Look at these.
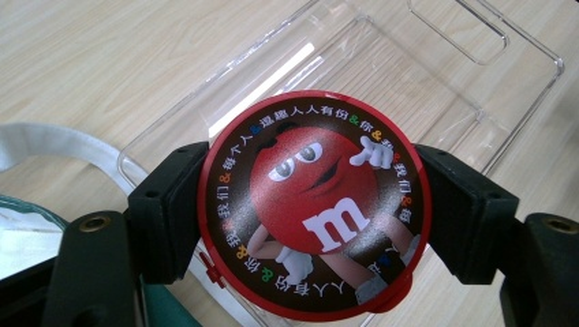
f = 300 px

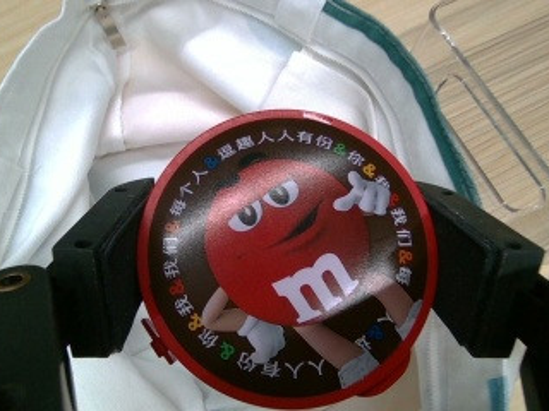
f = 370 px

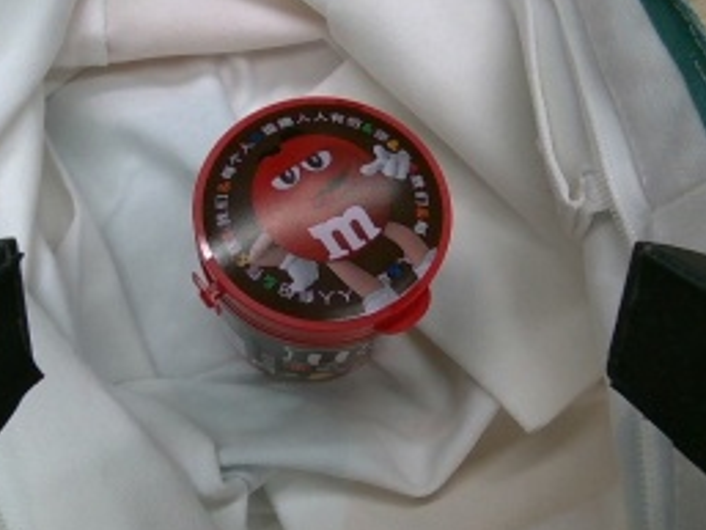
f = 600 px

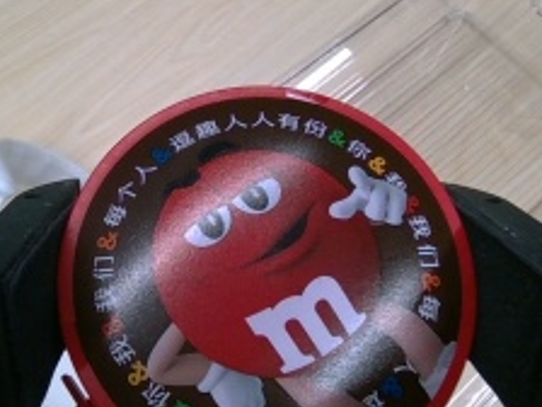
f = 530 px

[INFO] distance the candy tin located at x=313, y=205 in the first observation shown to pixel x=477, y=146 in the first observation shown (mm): 256
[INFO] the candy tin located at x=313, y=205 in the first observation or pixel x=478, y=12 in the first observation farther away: pixel x=478, y=12 in the first observation
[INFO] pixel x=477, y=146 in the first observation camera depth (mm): 265
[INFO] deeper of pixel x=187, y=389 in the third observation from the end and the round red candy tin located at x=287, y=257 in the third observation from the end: pixel x=187, y=389 in the third observation from the end
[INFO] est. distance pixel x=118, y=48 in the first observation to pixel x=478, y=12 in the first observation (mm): 361
